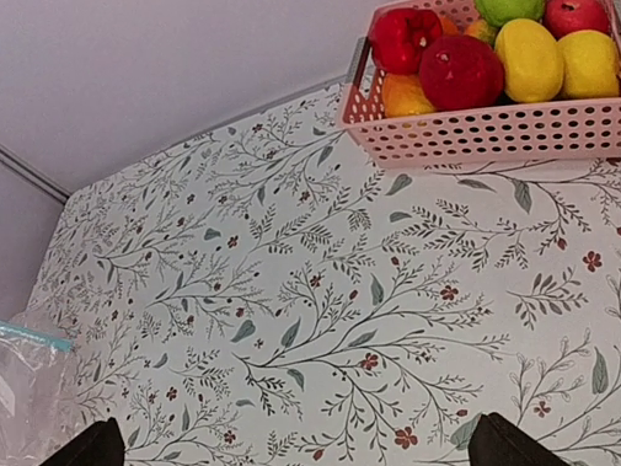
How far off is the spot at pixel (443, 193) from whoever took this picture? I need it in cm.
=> I'd say 39.5 centimeters.
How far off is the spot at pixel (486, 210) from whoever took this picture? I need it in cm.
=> I'd say 36.2 centimeters.
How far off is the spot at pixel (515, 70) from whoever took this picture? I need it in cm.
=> I'd say 30.2 centimeters.
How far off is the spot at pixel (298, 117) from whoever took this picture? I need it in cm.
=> I'd say 57.2 centimeters.
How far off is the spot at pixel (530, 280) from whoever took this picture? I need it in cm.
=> I'd say 31.1 centimeters.
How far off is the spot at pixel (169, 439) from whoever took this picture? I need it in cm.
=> I'd say 41.3 centimeters.
